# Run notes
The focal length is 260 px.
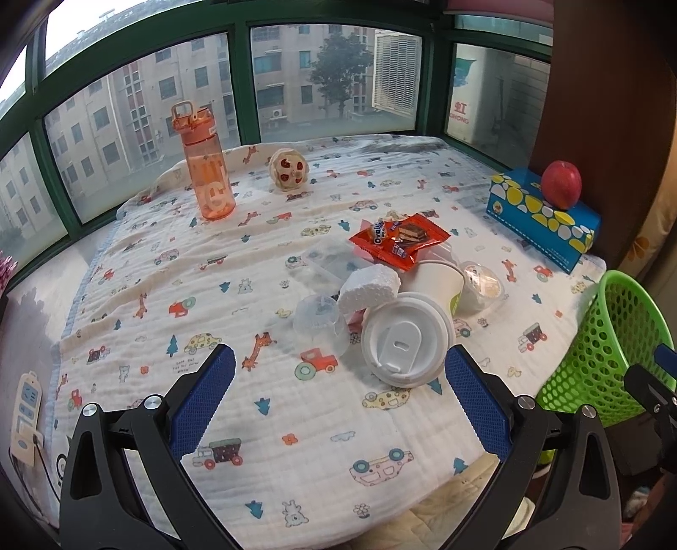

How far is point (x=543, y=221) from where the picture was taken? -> Point (x=543, y=221) sits about 13.6 inches away.
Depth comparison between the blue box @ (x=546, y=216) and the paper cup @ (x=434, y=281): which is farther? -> The blue box, by depth.
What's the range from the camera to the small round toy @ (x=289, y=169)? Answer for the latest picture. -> About 19.1 inches.
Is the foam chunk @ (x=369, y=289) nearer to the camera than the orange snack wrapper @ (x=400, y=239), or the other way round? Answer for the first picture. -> The foam chunk is closest.
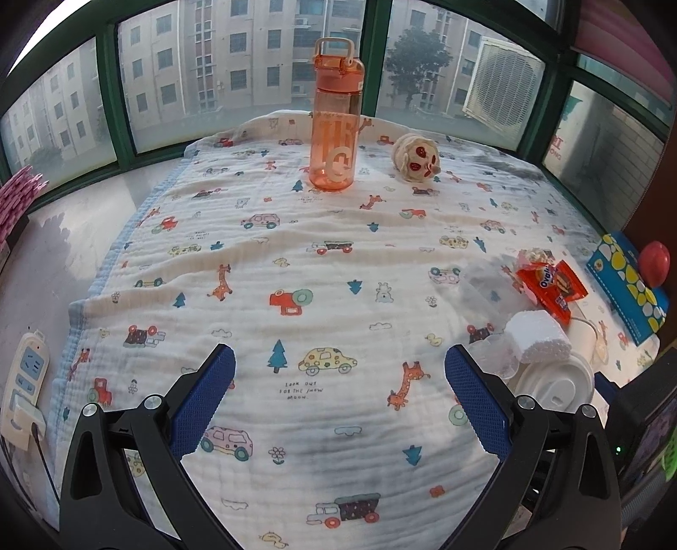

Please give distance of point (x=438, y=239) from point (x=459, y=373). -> Close to 11.2 inches.
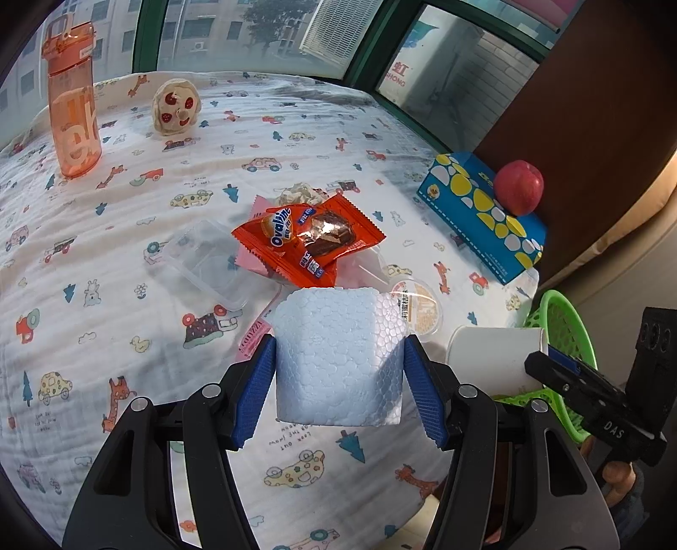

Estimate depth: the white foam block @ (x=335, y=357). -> I'd say 4.1 inches.
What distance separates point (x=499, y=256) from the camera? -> 14.0 inches, roughly.
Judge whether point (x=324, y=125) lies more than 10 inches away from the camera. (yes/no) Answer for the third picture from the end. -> yes
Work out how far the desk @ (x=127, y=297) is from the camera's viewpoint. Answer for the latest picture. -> The desk @ (x=127, y=297) sits about 6.7 inches away.
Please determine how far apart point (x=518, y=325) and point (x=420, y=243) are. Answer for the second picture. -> Around 6.8 inches.
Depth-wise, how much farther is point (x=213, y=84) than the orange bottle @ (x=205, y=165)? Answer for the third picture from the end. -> Looks like 3.3 inches.
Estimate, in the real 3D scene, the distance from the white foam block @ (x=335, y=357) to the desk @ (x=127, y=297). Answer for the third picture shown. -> Around 7.7 inches.
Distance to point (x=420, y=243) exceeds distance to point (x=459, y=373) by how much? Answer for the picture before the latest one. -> The gap is 9.6 inches.
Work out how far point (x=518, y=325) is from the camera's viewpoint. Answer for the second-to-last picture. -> 8.4 inches or so.
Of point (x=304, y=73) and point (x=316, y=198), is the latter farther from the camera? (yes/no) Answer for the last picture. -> no
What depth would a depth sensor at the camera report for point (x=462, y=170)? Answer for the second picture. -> Roughly 20.9 inches from the viewpoint.
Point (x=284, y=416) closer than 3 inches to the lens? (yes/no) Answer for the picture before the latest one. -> no
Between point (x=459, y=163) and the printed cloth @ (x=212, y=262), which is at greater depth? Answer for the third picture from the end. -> Point (x=459, y=163), I'd say.
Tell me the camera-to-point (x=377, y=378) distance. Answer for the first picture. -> The camera is 9.8 inches from point (x=377, y=378).
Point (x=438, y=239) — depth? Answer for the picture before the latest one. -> Around 13.8 inches.
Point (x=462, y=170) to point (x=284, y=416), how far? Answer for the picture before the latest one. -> Estimated: 23.5 inches.
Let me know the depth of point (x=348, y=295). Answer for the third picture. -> I'd say 4.7 inches.
